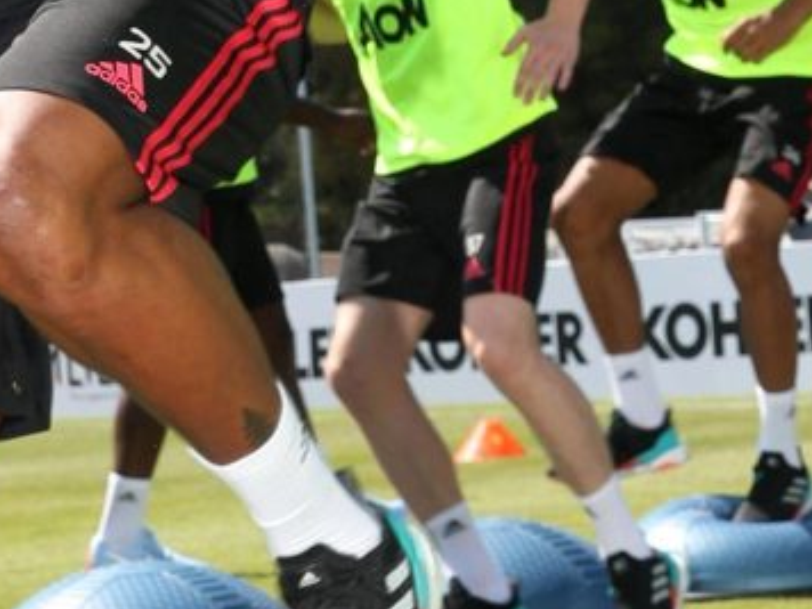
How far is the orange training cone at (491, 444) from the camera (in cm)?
1514.1
